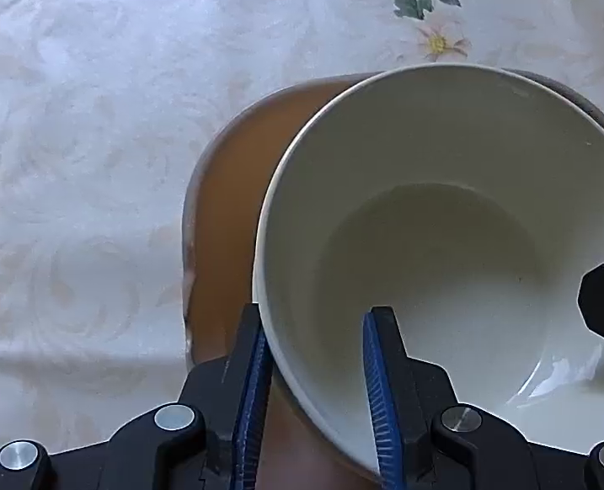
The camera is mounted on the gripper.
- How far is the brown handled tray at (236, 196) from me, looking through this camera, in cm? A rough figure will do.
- 14 centimetres
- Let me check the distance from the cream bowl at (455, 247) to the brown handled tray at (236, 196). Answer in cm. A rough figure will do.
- 7 centimetres
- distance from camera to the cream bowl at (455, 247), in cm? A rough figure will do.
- 15 centimetres
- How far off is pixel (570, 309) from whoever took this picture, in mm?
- 138 millimetres
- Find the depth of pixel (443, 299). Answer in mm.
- 148 millimetres
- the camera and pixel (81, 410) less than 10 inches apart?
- yes
